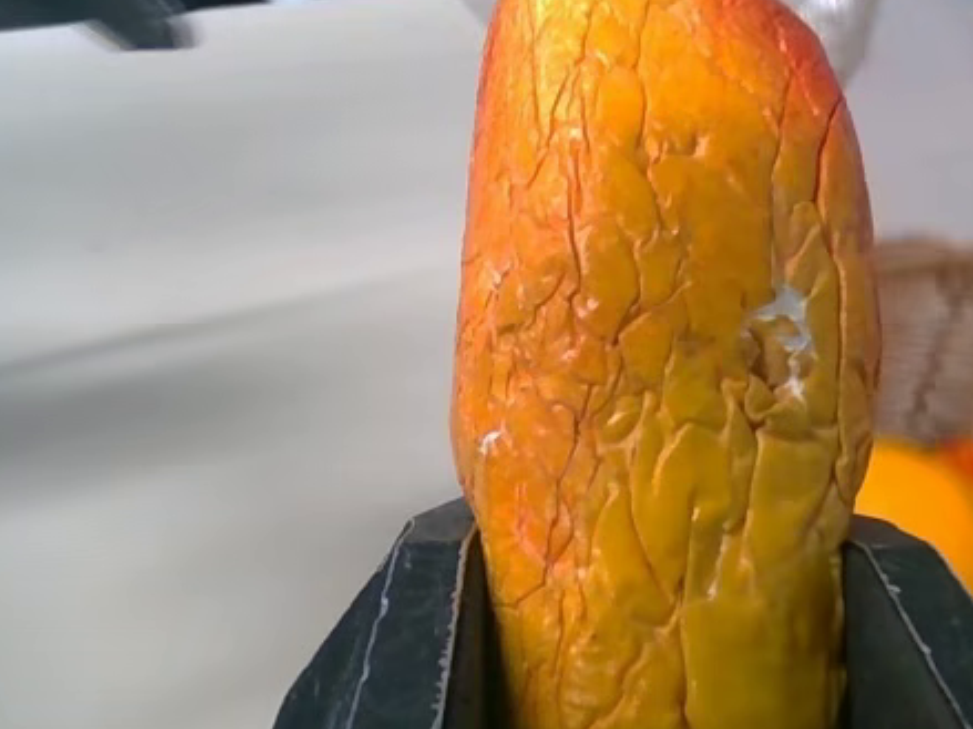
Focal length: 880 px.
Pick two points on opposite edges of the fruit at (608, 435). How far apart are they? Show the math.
Physical size ≈ 3.7 cm
Edge pixels: (453, 425), (868, 452)
Size in pixels = √((868 − 453)² + (452 − 425)²) = 416 px
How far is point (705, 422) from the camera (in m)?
0.07
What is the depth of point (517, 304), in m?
0.07
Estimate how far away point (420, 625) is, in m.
0.07
